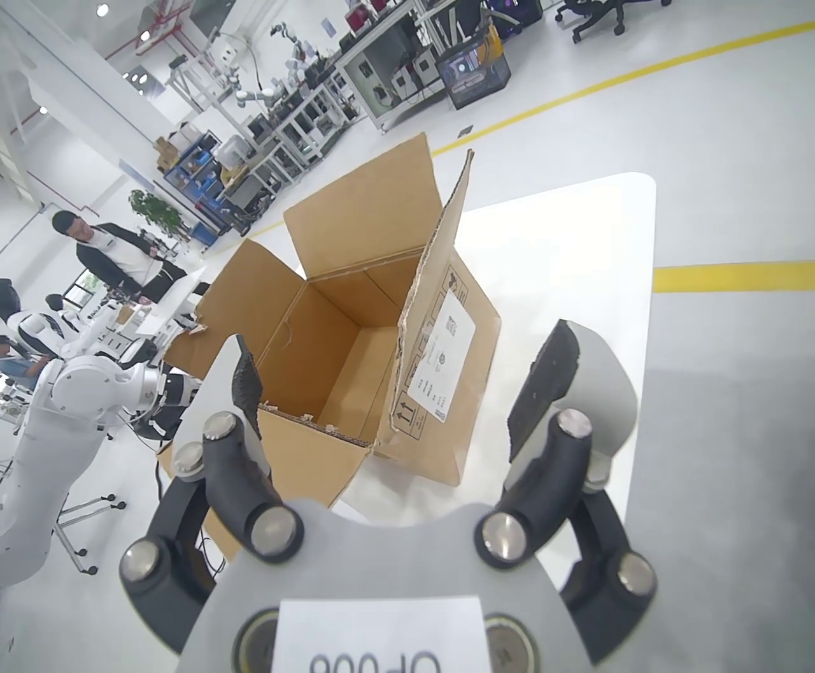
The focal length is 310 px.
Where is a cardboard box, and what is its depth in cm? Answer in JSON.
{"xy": [338, 344], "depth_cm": 59.6}
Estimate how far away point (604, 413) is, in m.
0.077
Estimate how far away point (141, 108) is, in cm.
434.5
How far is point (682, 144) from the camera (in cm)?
116.8
